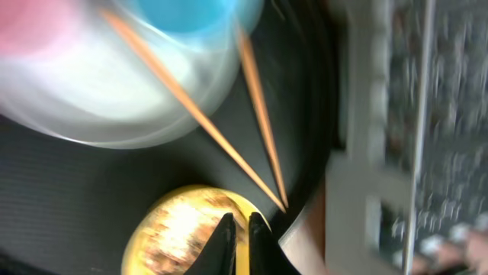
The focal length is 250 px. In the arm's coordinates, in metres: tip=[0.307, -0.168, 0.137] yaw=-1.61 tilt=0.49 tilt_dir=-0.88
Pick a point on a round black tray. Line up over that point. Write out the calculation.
Round black tray: at (80, 190)
Going straight down, the gripper lands at: (184, 154)
Error right in the image ≈ -0.086 m
Error up in the image ≈ -0.026 m
Image right, in the arm's axes = (cos(yaw), sin(yaw)) = (cos(-1.61), sin(-1.61)) = (-0.039, -0.999)
Image up, in the arm's axes = (-sin(yaw), cos(yaw)) = (0.999, -0.039)
Move = error right * image right + error up * image up = -0.086 * (-0.039, -0.999) + (-0.026) * (0.999, -0.039) = (-0.023, 0.087) m
New position = tip + move = (0.307, -0.168) + (-0.023, 0.087) = (0.284, -0.081) m
Length of the move = sqrt((-0.023)^2 + 0.087^2) = 0.090 m
Lined up before moving (within 0.02 m)? 0.090 >= 0.02, so no
